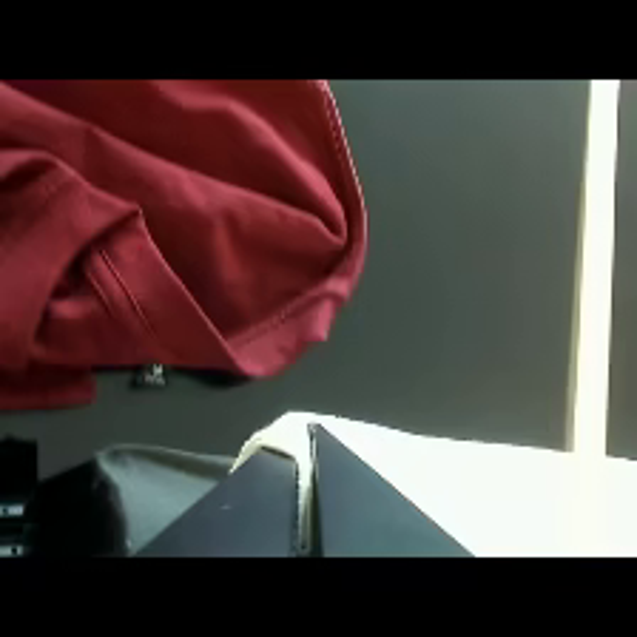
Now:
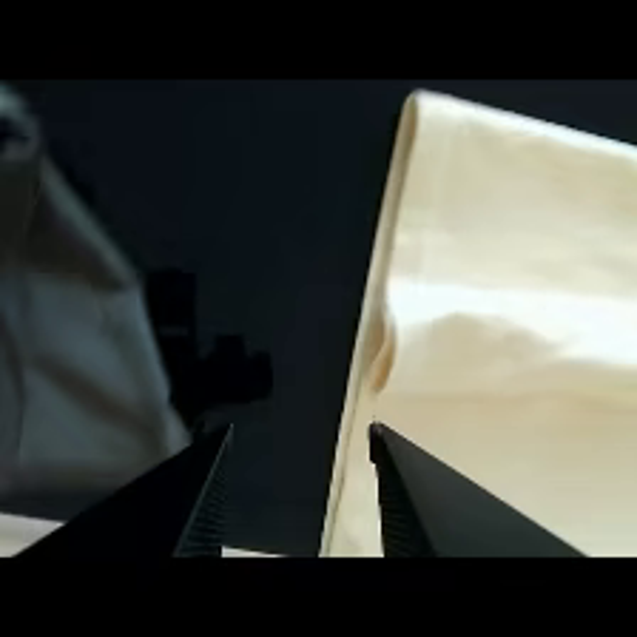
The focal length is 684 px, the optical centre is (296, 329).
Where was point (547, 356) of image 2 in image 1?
out of view
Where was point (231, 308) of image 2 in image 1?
out of view
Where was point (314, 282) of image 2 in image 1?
out of view
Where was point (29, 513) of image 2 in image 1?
out of view
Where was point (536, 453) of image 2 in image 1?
out of view
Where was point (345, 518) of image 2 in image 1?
out of view
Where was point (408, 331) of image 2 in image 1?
out of view
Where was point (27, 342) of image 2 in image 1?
out of view
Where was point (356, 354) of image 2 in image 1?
out of view
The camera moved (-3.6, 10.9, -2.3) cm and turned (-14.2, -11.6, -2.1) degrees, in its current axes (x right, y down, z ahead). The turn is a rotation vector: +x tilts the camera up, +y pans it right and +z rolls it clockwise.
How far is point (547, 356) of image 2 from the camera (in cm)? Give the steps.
Same point in image 1: out of view, so can't triangulate
Estimated depth ≈ 36.5 cm
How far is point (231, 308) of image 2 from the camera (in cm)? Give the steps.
Same point in image 1: out of view, so can't triangulate
Estimated depth ≈ 33.7 cm
